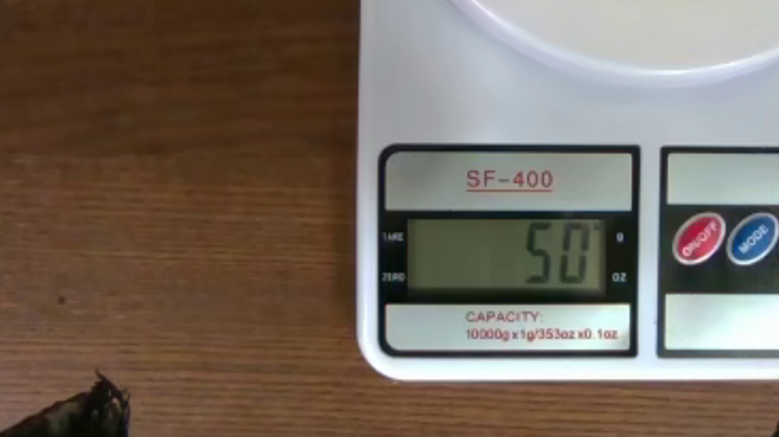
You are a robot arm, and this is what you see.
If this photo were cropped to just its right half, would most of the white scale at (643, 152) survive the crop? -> yes
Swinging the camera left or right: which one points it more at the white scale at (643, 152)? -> right
